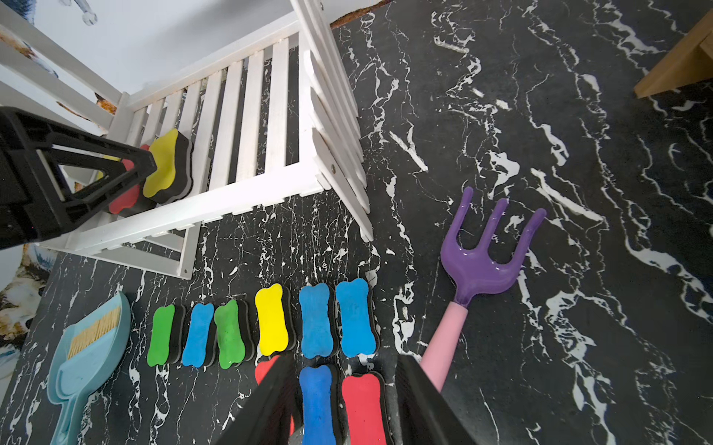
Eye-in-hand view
Q: In the actual world, the point at (x=189, y=111) is how far from the light-blue dustpan at (x=88, y=355)?
A: 38.4 centimetres
Q: In the actual world, the point at (x=366, y=241) is how far from the point at (x=470, y=229)?
A: 11.6 centimetres
Q: In the actual world, the point at (x=70, y=350) is how far from the purple-pink toy rake at (x=482, y=261)?
A: 62.3 centimetres
Q: In the actual world, the point at (x=446, y=206) is how far from the point at (x=611, y=180)?
A: 14.9 centimetres
Q: Distance of the purple-pink toy rake at (x=482, y=261) from the lens?
A: 24.6 centimetres
Q: What distance is the point at (x=611, y=180) from the camera at?
A: 24.0 centimetres
Q: Check whether the distance from the camera to the point at (x=173, y=389) exceeds 15 centimetres. (Y/N)
A: Y
Q: Which is farther away in this picture, the point at (x=366, y=241) or the light-blue dustpan at (x=88, y=355)?
A: the light-blue dustpan at (x=88, y=355)
